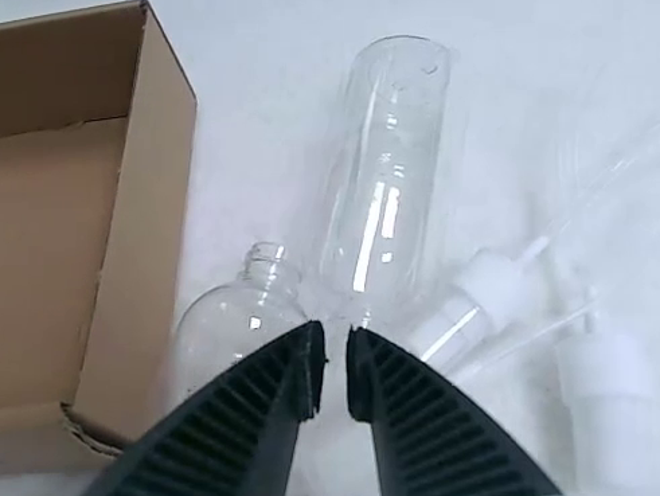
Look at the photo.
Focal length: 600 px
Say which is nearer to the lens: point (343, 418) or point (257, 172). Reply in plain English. Point (343, 418) sits closer.
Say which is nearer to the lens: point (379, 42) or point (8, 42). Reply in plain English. Point (8, 42) sits closer.
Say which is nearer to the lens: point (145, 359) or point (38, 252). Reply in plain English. Point (145, 359) sits closer.
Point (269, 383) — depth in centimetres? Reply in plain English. 12 centimetres or so.
